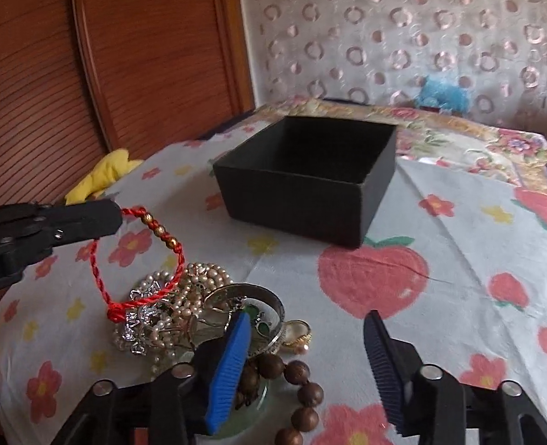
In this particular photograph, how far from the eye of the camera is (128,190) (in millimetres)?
374

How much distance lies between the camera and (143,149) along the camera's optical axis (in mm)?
951

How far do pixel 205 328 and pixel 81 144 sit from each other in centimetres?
90.5

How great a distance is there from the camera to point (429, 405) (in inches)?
2.17

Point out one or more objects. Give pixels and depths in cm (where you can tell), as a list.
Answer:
- silver bangle (258,305)
- wooden bead bracelet (295,415)
- gold ring (297,333)
- red cord bracelet (142,259)
- pearls (189,287): 19.4 cm

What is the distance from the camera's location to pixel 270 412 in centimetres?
12.3

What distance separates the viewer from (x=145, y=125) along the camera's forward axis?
934 millimetres

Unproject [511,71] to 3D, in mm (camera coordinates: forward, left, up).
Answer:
(1146, -1497, 1060)

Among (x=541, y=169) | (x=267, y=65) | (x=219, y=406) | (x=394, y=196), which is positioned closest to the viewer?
(x=219, y=406)

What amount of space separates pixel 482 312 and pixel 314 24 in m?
2.184

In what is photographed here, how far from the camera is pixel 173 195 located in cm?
32.7

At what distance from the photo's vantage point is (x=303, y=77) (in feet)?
6.618

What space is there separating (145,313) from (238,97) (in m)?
1.395

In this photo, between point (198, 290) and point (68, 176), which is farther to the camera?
point (68, 176)

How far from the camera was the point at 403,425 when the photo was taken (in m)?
0.055

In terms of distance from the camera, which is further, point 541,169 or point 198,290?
point 541,169

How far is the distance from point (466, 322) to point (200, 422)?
16.0 centimetres

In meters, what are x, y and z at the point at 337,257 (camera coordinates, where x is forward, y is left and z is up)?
(0.203, -0.047, -0.026)
